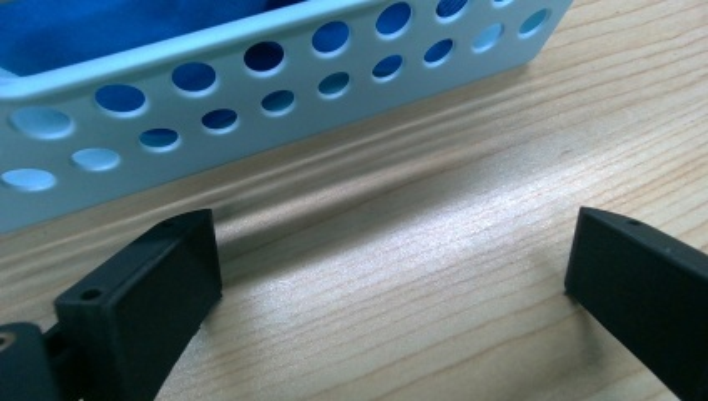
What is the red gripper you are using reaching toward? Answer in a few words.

The gripper is black, not red.

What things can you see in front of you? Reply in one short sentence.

A light blue basket with holes, holding something dark blue, sits on a light wood-grain surface.

the depth at the holed wall at pixel 276,76?

8 centimetres

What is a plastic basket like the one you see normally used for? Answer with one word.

Storage

